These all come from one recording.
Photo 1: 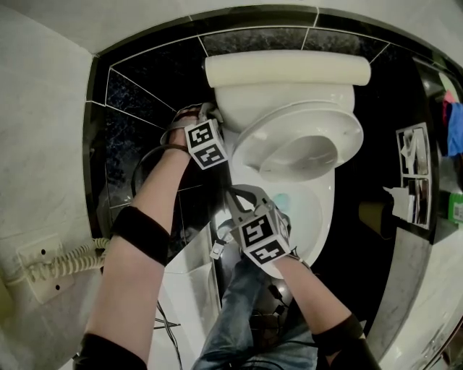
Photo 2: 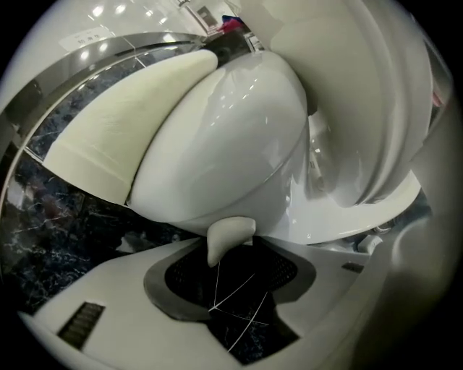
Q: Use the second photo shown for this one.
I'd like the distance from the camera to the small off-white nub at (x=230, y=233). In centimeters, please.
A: 9.8 centimetres
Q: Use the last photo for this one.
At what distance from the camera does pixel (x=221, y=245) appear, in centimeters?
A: 9.5 centimetres
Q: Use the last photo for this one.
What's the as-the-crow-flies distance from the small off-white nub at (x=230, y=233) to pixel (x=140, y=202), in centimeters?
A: 9.6 centimetres
